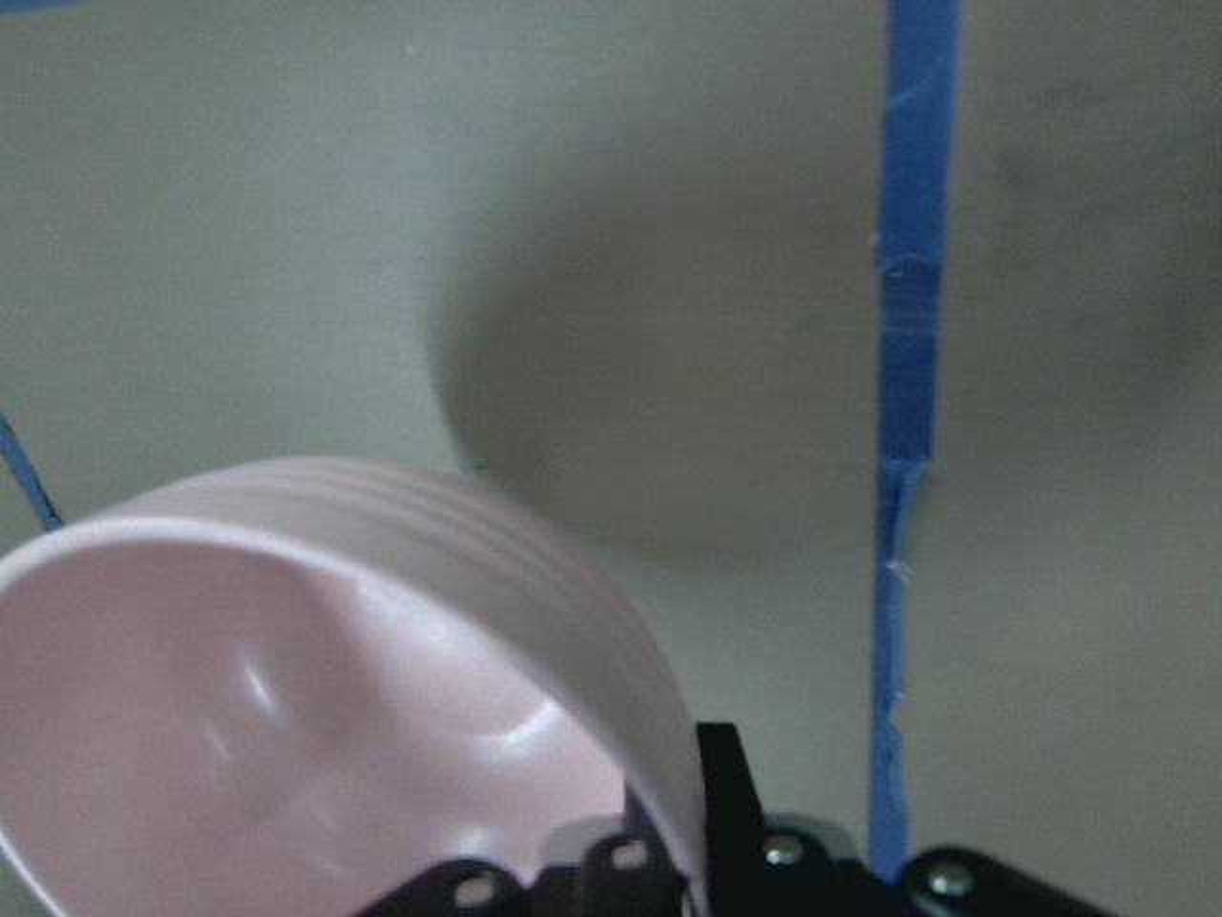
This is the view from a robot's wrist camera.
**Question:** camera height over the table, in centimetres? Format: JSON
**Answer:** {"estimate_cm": 15.0}

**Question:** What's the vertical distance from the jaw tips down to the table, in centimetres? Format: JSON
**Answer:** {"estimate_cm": 5.0}

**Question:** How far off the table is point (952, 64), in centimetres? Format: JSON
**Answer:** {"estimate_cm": 0.0}

